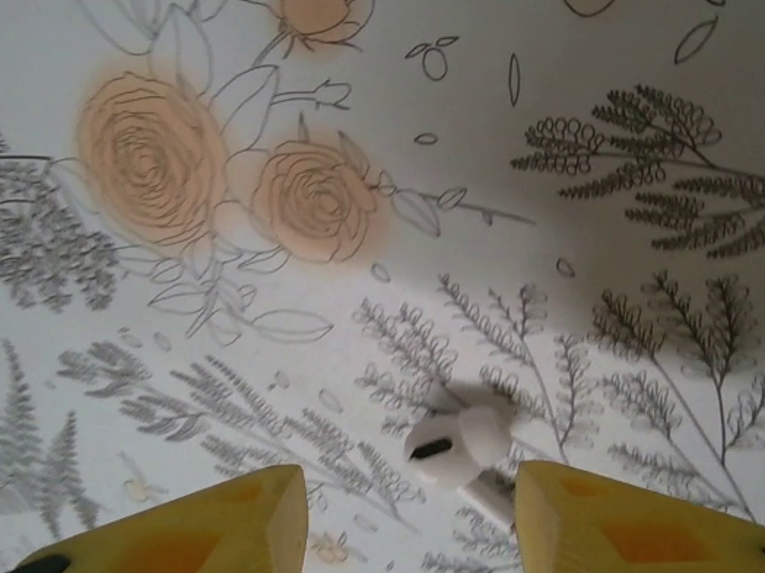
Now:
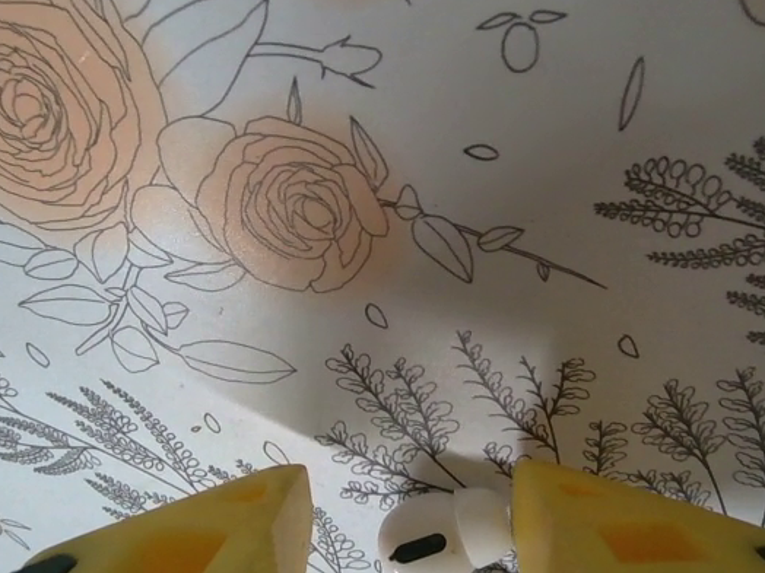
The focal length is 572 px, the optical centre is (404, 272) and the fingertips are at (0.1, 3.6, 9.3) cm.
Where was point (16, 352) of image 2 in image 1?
[149, 341]
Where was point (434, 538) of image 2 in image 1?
[443, 441]
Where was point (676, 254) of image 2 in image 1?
[578, 188]
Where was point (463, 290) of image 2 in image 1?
[436, 243]
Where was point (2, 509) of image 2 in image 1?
[147, 476]
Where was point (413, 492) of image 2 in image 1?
[433, 417]
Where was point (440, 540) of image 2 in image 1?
[448, 442]
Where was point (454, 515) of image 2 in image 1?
[458, 424]
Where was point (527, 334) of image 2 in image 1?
[489, 270]
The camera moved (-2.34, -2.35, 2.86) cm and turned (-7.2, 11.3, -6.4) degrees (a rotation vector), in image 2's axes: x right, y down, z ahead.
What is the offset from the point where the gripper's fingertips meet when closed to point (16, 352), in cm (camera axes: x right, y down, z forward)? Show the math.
Match in image 1: (149, 341)
Lens distortion: small
With the camera's turn undone = (149, 341) rotated by (7.2, -11.3, 6.4) degrees = (-3, 234)
Disparity in y = 234 - 352 = -118 px
Pixels from centre = 234 - 272 = -38 px
Depth = (focal length * move down - pixels from centre * move ahead) / disparity = (572 * (-2.35) - (-38) * 2.86) / (-118) = (-1344.2 - (-108.68)) / (-118) = -1235.52 / (-118) = 10.5 cm
Right of the camera = (x - centre x) * depth / focal length = (16 - 404) * 10.5 / 572 = -7.1 cm
Down from the camera = (y - centre y) * depth / focal length = (352 - 272) * 10.5 / 572 = 1.5 cm
Offset = (right, down, depth) - fingertips = (-7.1, 1.5, 10.5) - (0.1, 3.6, 9.3) = (-7.2, -2.1, 1.2) cm
Between the fingers? no
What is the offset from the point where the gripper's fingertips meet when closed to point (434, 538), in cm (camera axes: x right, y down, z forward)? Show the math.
Match in image 1: (443, 441)
Lens distortion: small
With the camera's turn undone = (443, 441) rotated by (7.2, -11.3, 6.4) degrees = (315, 363)
Disparity in y = 363 - 538 = -175 px
Pixels from centre = 363 - 272 = 91 px
Depth = (focal length * move down - pixels from centre * move ahead) / disparity = (572 * (-2.35) - 91 * 2.86) / (-175) = (-1344.2 - 260.26) / (-175) = -1604.46 / (-175) = 9.2 cm
Right of the camera = (x - centre x) * depth / focal length = (434 - 404) * 9.2 / 572 = 0.5 cm
Down from the camera = (y - centre y) * depth / focal length = (538 - 272) * 9.2 / 572 = 4.3 cm
Offset = (right, down, depth) - fingertips = (0.5, 4.3, 9.2) - (0.1, 3.6, 9.3) = (0.4, 0.7, -0.1) cm
Between the fingers? yes
